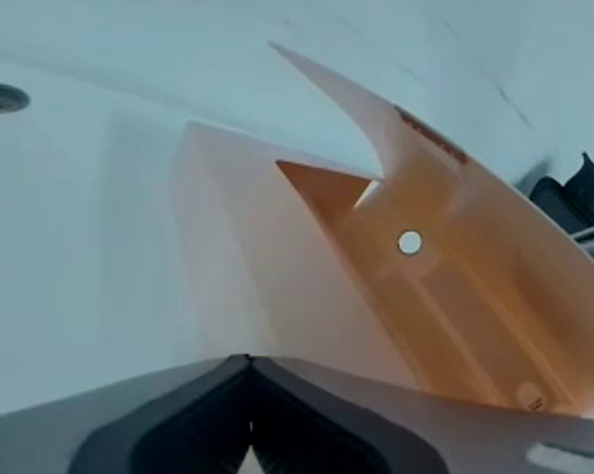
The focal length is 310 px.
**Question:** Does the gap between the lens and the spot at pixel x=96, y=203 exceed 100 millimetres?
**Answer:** Yep.

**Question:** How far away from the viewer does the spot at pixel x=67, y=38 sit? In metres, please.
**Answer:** Its depth is about 0.273 metres.

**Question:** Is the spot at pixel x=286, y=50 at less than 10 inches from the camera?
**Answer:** Nope.

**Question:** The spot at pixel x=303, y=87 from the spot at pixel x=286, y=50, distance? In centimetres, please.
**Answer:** 6.6 centimetres

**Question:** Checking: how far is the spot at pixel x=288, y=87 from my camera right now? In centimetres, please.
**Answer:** Looks like 44.4 centimetres.

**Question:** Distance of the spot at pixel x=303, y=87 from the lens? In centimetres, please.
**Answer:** Approximately 45.4 centimetres.

